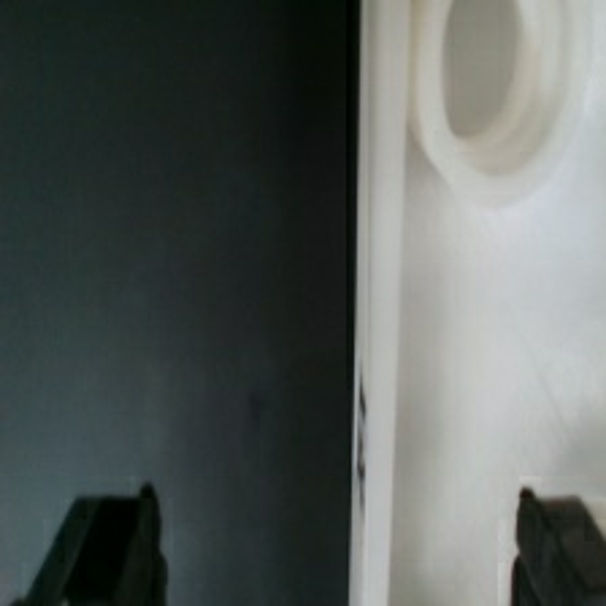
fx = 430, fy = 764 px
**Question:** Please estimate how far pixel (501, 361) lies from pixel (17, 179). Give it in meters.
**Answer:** It comes to 0.140 m.

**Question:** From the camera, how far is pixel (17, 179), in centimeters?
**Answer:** The depth is 11.9 cm.

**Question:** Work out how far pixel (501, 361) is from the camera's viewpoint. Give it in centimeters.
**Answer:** Approximately 12.4 cm.

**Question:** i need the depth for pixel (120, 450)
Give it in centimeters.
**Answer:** Depth: 13.4 cm.

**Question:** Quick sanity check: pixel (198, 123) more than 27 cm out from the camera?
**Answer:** No.

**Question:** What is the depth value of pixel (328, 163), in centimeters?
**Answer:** Roughly 11.7 cm.

